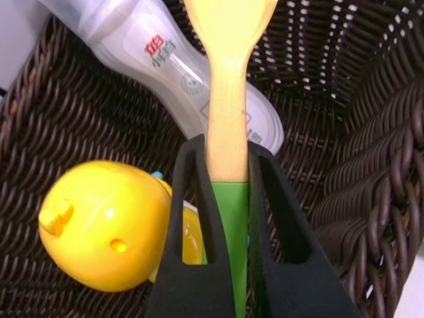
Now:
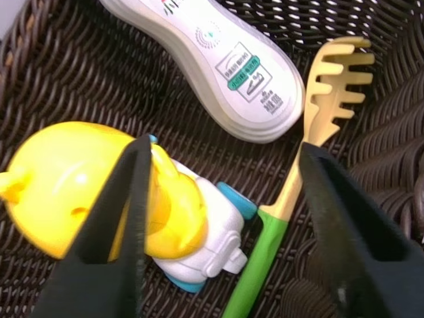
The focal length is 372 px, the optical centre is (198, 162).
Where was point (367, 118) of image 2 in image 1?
[340, 150]
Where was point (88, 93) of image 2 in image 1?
[85, 134]
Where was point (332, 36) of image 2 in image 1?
[305, 76]
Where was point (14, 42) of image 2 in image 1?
[18, 92]
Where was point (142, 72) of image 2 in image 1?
[134, 112]
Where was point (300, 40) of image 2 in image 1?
[278, 80]
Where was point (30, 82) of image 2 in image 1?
[33, 127]
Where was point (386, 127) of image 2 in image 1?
[353, 160]
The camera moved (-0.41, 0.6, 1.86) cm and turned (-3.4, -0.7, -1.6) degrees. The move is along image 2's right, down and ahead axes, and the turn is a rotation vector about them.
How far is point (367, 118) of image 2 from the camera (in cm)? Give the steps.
Match in image 1: (340, 150)
Lens distortion: small
Corrected for the turn = (340, 150) rotated by (3.4, 0.7, 1.6) degrees = (346, 132)
Disparity in x = 346 - 367 = -21 px
Pixels from centre = 346 - 198 = 148 px
Depth = (focal length * move right - pixels from centre * move ahead) / disparity = (372 * (-0.41) - 148 * 1.86) / (-21) = (-152.52 - 275.28) / (-21) = -427.8 / (-21) = 20.4 cm
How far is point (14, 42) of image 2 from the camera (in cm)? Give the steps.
Match in image 1: (18, 92)
Lens distortion: small
Corrected for the turn = (18, 92) rotated by (3.4, 0.7, 1.6) degrees = (24, 64)
Disparity in y = 64 - 42 = 22 px
Pixels from centre = 64 - 162 = -98 px
Depth = (focal length * move down - pixels from centre * move ahead) / disparity = (372 * 0.6 - (-98) * 1.86) / 22 = (223.2 - (-182.28)) / 22 = 405.48 / 22 = 18.4 cm
